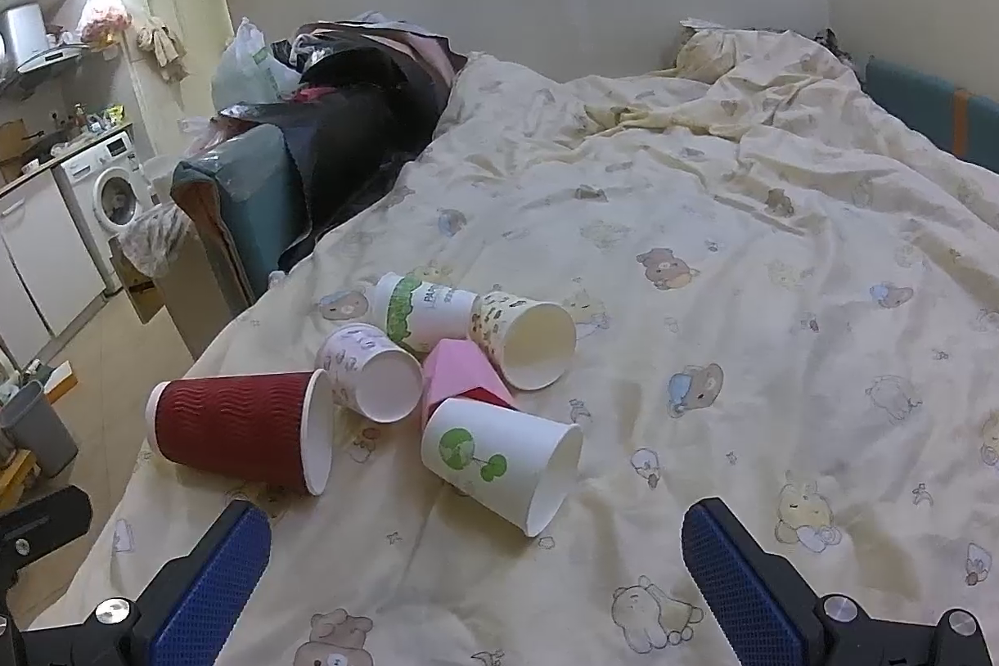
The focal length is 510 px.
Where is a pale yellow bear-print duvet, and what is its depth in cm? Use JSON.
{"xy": [843, 331], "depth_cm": 35.4}
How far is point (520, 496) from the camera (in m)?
0.264
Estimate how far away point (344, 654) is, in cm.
24.3
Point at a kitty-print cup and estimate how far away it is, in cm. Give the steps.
Pixel: (529, 339)
Opposite edges: (469, 332), (572, 353)
Span in the image = sqrt((572 - 469)**2 + (353 - 332)**2) = 105 px
Real span ~ 8.5 cm
Depth = focal length * real span / span in the image = 510 * 8.5 / 105 = 41.3 cm
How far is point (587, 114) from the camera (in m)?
1.055
